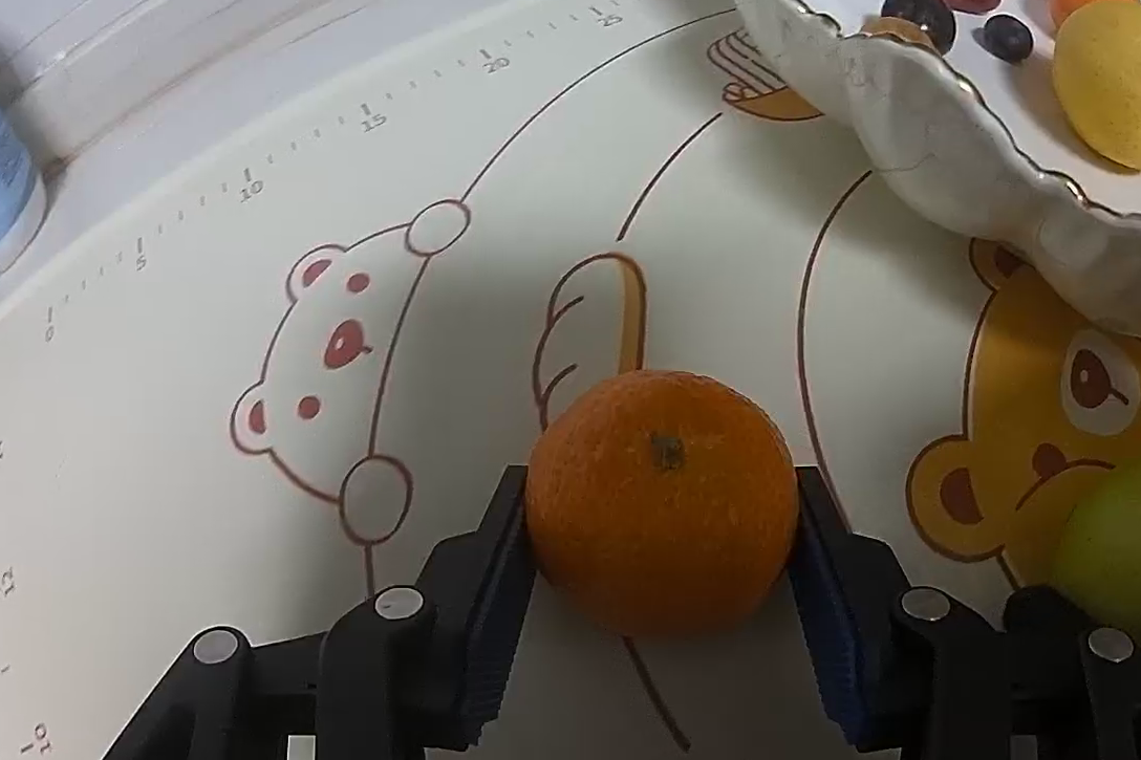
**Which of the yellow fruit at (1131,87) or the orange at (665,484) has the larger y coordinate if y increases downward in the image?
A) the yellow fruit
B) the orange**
B)

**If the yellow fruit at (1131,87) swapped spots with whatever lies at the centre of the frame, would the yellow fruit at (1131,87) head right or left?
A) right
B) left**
B)

